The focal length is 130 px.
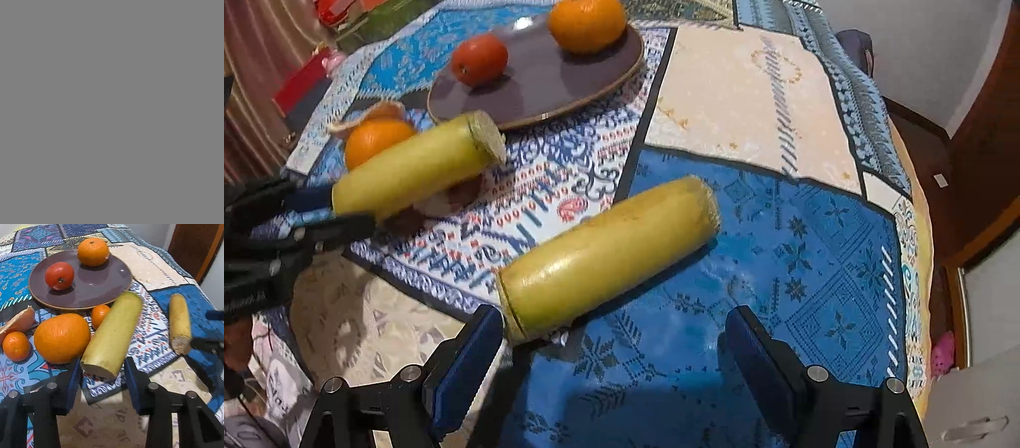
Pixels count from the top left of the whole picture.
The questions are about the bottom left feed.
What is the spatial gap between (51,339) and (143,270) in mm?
277

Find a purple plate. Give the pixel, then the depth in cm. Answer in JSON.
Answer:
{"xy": [98, 288], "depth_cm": 22.4}

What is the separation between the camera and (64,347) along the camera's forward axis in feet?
0.397

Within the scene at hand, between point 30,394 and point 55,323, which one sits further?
point 55,323

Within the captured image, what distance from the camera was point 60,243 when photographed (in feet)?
1.228

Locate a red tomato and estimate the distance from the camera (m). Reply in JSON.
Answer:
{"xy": [59, 276], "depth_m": 0.178}

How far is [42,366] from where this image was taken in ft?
0.457

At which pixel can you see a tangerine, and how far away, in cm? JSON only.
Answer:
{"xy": [93, 252], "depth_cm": 21.7}

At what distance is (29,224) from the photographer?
28.30 inches

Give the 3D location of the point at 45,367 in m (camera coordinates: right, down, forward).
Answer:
(-0.077, 0.038, 0.139)

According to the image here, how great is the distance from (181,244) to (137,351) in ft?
7.301

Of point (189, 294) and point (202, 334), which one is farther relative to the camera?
point (189, 294)

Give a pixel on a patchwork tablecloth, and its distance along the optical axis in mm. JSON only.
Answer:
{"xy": [0, 288], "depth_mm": 189}

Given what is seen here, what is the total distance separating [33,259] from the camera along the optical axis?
274 millimetres

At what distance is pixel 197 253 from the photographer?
134.3cm

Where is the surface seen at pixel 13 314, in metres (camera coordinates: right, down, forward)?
(-0.156, -0.031, 0.170)

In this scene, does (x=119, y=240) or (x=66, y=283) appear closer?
(x=66, y=283)

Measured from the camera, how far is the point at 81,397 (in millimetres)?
125

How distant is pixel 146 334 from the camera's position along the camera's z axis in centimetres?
18.6

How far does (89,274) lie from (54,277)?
0.087 m

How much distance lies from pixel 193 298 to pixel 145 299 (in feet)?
0.477
